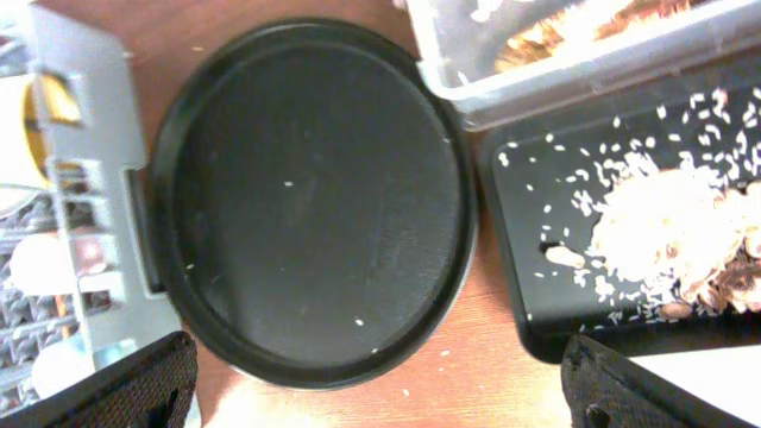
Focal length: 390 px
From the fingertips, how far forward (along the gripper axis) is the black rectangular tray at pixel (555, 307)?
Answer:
19.1 cm
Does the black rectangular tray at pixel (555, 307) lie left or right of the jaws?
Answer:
Right
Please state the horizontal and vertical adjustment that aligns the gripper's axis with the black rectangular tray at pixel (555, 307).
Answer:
14.9 cm right and 13.5 cm down
